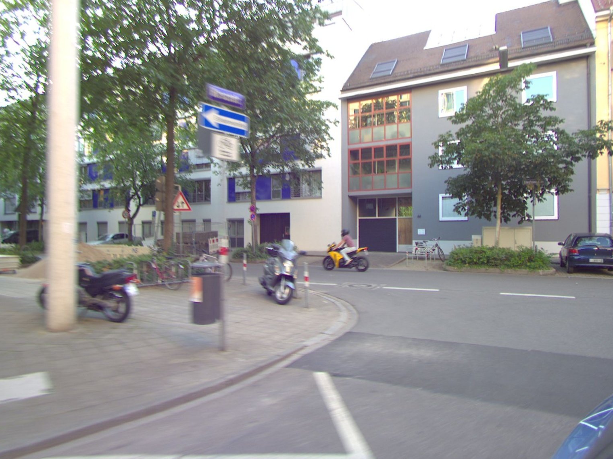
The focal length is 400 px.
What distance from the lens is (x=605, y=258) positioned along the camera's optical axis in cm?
1550

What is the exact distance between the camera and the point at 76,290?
5.90m

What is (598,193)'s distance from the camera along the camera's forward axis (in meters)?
20.7

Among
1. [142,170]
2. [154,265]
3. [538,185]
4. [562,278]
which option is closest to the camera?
[154,265]

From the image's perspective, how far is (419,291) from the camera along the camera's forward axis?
10421mm

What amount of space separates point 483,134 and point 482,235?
17.0 ft

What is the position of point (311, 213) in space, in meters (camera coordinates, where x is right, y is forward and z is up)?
(0.27, 27.37, 1.03)

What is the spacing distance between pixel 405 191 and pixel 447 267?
8739 millimetres

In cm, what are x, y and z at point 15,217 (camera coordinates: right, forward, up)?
(-3411, 4414, 137)

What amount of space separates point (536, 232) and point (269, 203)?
1623 cm

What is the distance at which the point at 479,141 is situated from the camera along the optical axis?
14.8 meters

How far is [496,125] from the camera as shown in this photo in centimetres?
1821

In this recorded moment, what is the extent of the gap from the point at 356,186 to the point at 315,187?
2990mm

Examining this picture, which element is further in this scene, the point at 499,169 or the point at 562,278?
the point at 499,169

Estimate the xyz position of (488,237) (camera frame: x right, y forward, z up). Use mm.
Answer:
(8515, 19726, -344)

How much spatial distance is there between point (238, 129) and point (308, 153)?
63.9 ft

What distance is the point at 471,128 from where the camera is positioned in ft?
55.5

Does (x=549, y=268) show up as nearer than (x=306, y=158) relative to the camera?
Yes

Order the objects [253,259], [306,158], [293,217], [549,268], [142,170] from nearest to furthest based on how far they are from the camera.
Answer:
[549,268] → [253,259] → [306,158] → [142,170] → [293,217]

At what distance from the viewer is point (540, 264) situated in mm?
16072

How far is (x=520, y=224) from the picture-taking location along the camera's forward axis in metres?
19.2

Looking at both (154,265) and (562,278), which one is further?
(562,278)

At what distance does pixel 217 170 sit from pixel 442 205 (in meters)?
16.6
